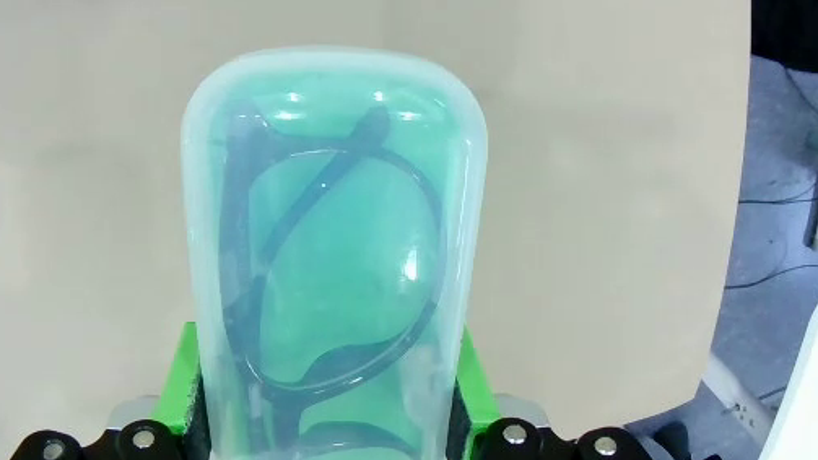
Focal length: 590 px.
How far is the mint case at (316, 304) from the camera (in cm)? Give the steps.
Physical span ~ 5.6 cm
Edge pixels: (197, 304), (464, 304)
Apparent span = 464 - 197 = 267 px
Depth = focal length * physical span / apparent span = 590 * 5.6 / 267 = 12.4 cm
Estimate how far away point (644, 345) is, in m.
0.363
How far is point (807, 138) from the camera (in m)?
1.329
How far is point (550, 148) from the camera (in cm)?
30.3
